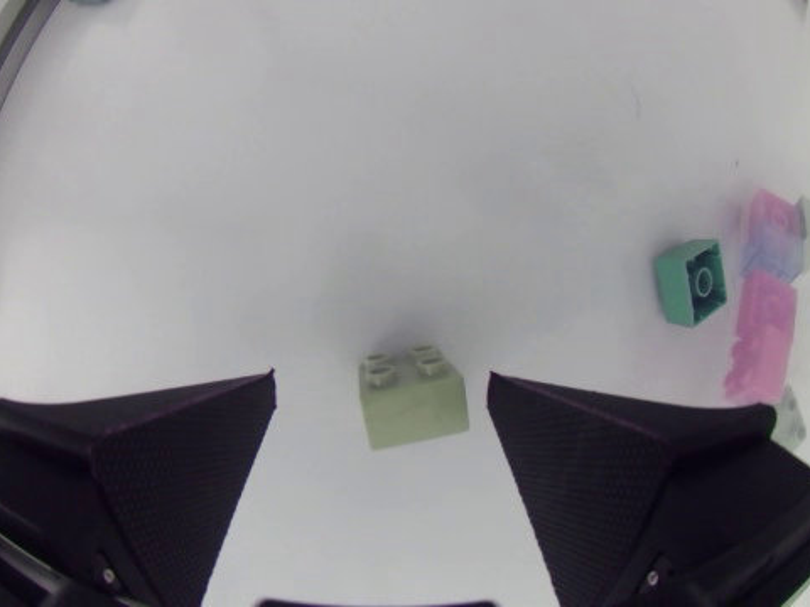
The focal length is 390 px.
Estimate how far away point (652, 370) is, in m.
0.152
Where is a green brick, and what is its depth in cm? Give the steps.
Pixel: (414, 405)
Opposite edges: (362, 405), (465, 385)
Size in the image = √((465 − 362)² + (405 − 385)²) = 105 px
Real size ≈ 3.1 cm
Distance = focal length × real size ÷ size in the image = 390 × 3.1 ÷ 105 = 11.5 cm
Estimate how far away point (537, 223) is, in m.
0.141
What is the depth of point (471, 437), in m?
0.145
